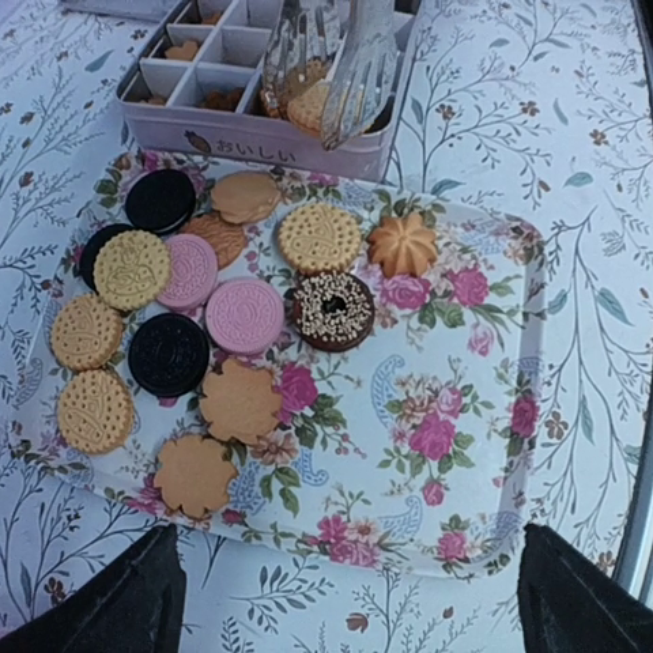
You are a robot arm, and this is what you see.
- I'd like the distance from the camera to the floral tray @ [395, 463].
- 23.8 centimetres.
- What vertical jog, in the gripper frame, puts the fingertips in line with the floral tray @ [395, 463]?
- Down 8.3 centimetres.
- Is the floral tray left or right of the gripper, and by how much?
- Right 2.4 centimetres.
